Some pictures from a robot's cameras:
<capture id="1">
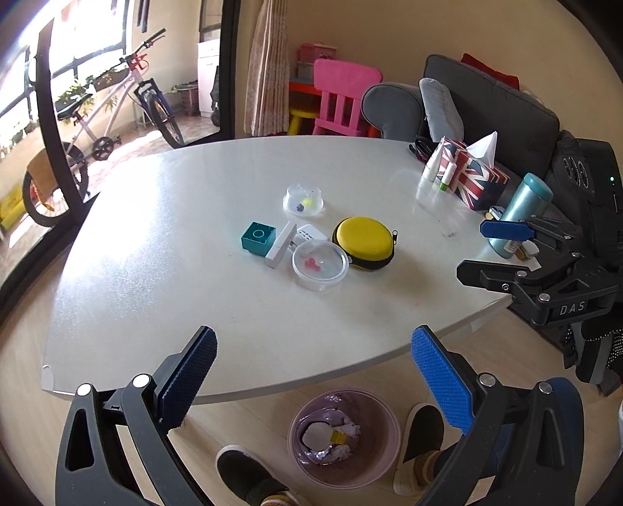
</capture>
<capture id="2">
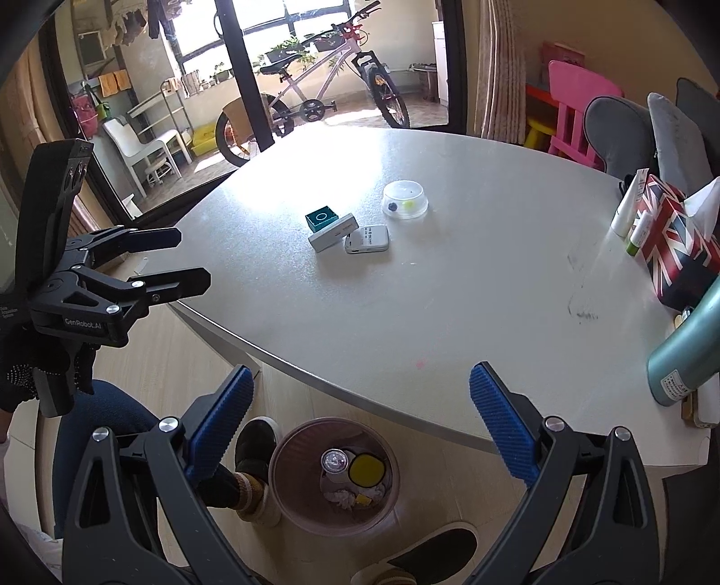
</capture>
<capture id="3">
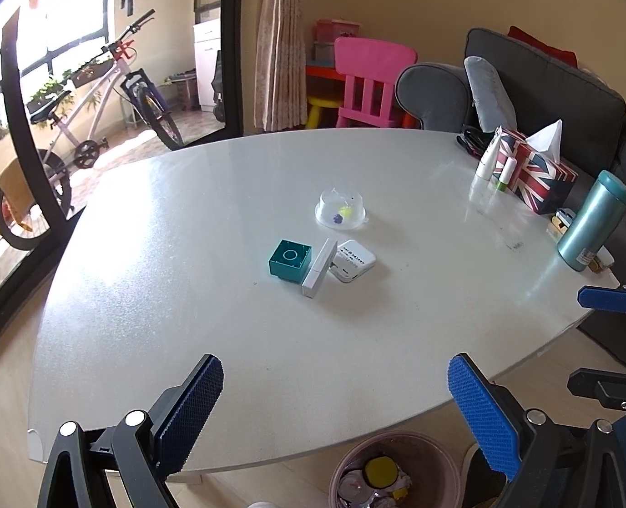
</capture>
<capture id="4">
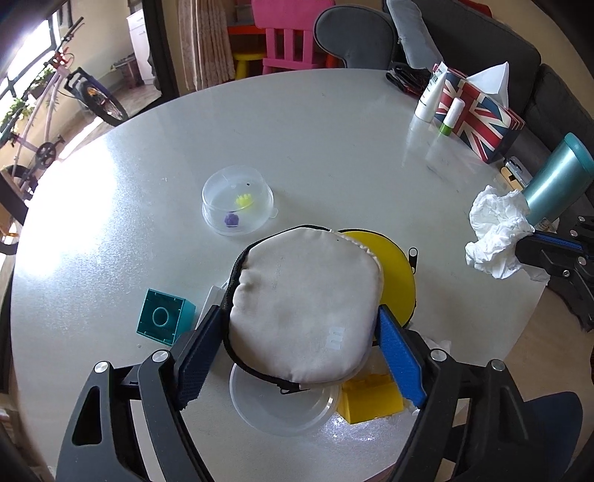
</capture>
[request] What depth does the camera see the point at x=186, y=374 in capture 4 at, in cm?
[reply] 6.6
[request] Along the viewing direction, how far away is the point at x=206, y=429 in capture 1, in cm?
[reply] 47.2
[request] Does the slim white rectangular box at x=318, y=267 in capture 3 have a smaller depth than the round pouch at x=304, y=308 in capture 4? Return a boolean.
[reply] false
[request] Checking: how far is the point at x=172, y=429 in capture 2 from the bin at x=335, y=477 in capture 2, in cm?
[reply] 57.6
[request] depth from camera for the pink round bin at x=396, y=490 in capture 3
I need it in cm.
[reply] 40.9
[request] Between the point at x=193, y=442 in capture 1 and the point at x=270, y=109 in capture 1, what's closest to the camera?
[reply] point at x=193, y=442 in capture 1
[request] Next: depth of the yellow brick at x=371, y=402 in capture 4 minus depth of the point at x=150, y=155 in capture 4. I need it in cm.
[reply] -12.2
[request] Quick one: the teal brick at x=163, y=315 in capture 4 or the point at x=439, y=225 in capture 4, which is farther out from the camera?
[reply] point at x=439, y=225 in capture 4
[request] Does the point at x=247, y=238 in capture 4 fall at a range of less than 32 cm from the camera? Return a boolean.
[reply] true
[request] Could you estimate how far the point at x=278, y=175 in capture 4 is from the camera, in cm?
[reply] 20.5
